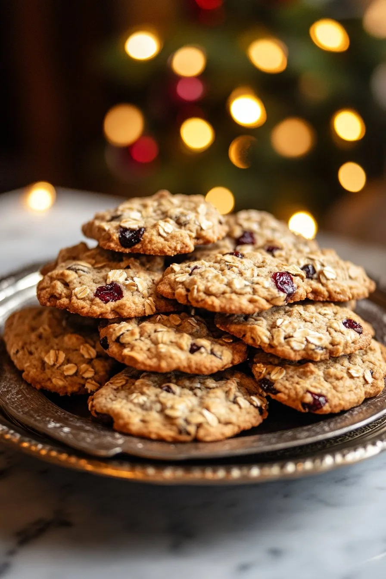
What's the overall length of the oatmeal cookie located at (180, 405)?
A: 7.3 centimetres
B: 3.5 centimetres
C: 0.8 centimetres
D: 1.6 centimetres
A
